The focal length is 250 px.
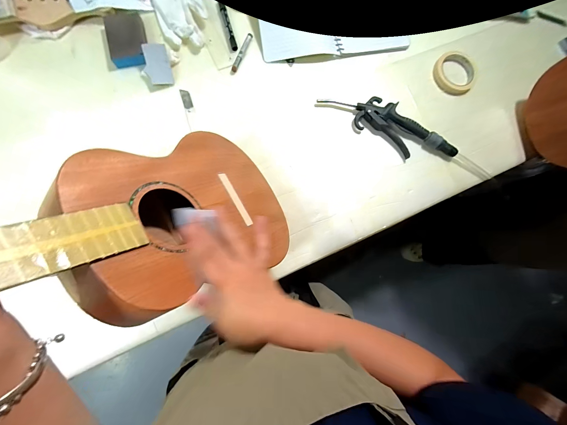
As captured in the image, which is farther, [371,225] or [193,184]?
[371,225]

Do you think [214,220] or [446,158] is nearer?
[214,220]

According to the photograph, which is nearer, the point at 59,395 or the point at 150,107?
the point at 59,395

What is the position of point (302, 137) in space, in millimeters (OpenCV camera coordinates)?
(40, -161, 535)

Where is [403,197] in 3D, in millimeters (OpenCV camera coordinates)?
(258, -33, 538)

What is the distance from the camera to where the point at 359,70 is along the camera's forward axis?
22.13 inches

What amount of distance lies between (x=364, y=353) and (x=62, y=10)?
2.581ft

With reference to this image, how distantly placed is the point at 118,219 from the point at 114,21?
1.631ft

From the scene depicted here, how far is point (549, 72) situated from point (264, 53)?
2.004ft

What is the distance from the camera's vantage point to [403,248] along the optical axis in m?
1.234

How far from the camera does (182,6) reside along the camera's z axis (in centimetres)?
51.9

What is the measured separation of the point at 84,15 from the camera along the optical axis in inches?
19.37

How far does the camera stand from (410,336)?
116.5 cm

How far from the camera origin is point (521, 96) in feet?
1.899

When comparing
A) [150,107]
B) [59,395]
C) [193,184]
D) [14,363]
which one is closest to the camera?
[14,363]

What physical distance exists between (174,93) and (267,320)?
18.99 inches

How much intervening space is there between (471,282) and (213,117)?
131.0cm

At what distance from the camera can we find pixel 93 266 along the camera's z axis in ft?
0.661

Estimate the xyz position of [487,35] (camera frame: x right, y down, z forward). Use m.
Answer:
(0.501, -0.437, 0.616)

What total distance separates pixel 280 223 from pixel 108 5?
552 mm

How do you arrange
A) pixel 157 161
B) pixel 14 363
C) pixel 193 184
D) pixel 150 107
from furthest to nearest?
pixel 150 107 > pixel 193 184 > pixel 157 161 > pixel 14 363

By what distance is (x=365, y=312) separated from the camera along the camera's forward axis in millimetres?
1295

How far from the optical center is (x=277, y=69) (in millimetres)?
542
